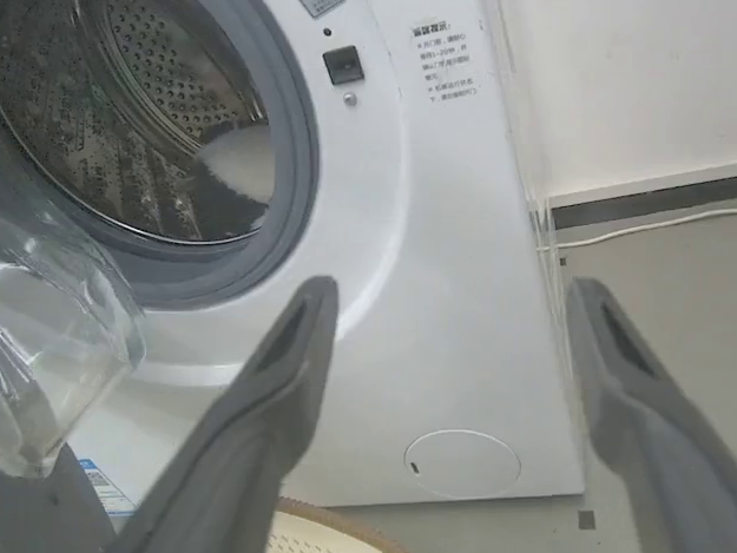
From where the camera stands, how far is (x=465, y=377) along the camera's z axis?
0.489 meters

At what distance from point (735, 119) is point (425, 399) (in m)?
0.681

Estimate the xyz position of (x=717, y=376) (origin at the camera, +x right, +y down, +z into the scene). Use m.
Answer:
(0.410, 0.119, 0.641)

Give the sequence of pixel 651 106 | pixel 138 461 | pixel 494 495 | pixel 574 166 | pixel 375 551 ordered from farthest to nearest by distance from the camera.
pixel 574 166
pixel 651 106
pixel 138 461
pixel 494 495
pixel 375 551

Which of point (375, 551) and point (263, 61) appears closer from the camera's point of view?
point (263, 61)

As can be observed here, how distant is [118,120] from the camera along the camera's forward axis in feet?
2.170

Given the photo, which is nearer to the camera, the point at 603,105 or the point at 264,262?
the point at 264,262

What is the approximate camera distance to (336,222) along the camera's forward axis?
44.4cm

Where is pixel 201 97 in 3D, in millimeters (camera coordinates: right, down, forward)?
(-187, -202, 666)

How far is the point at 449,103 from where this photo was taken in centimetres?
34.8

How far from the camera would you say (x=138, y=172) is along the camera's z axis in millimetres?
678

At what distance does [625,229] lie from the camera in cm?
93.3

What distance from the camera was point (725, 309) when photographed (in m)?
0.718

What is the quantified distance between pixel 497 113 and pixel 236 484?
1.029ft

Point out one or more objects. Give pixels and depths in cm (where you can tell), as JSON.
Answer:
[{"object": "grey gasket", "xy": [285, 113], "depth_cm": 39.5}, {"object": "drum", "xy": [122, 101]}]

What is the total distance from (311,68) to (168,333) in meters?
0.296

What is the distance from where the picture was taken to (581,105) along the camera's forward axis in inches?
33.60

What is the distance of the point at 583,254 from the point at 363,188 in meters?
0.615
